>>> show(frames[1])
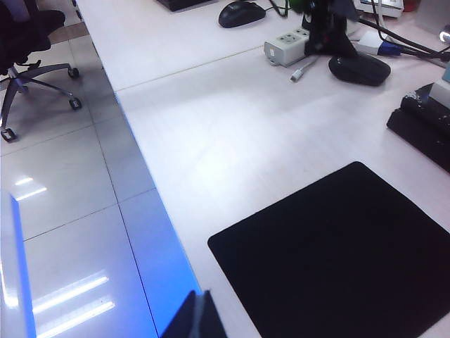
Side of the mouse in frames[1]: right.
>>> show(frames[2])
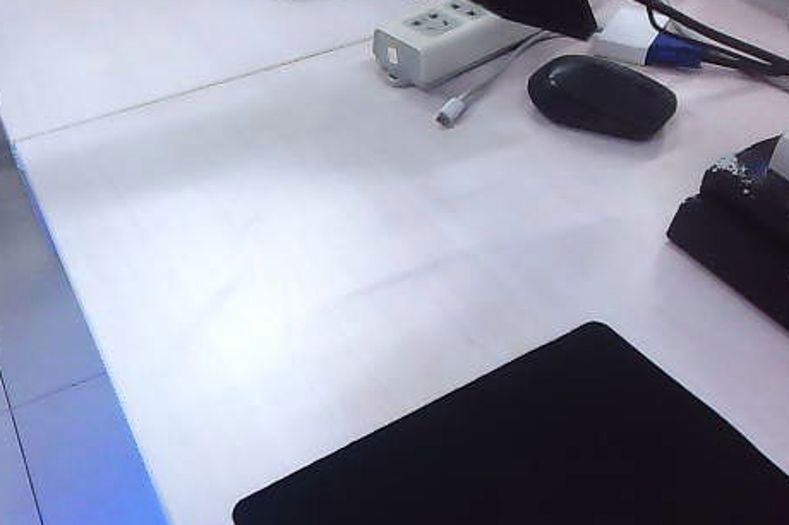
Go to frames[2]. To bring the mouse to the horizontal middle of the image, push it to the left.
